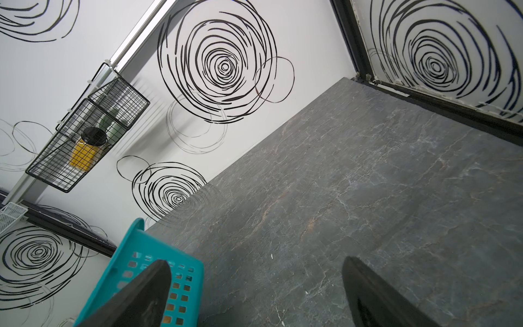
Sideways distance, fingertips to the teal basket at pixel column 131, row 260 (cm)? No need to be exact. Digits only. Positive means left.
17
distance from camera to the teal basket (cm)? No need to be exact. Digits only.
24
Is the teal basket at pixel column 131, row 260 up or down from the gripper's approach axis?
down
